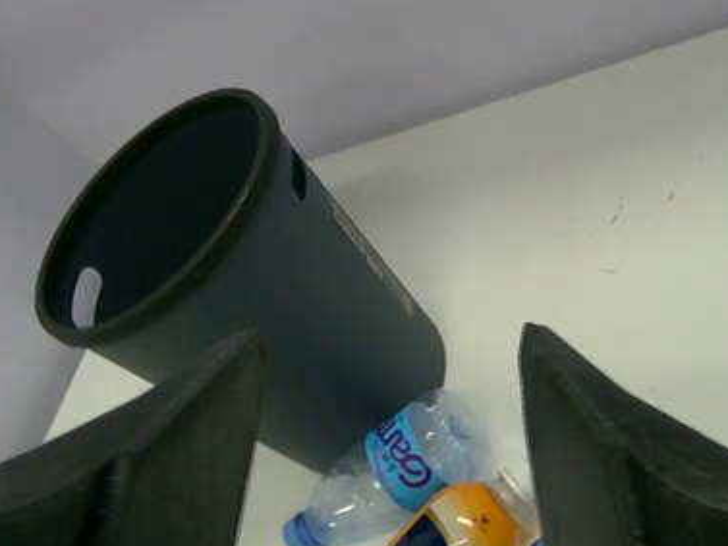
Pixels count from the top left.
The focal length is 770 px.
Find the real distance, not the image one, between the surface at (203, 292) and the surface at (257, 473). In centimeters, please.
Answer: About 28.0 cm
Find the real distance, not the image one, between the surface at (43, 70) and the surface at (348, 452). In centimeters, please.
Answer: About 62.8 cm
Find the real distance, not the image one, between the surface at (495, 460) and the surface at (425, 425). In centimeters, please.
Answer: About 6.9 cm
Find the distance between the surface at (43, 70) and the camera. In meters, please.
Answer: About 0.904 m
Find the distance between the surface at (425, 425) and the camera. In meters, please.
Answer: About 0.494 m
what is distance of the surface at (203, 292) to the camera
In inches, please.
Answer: About 16.6 in
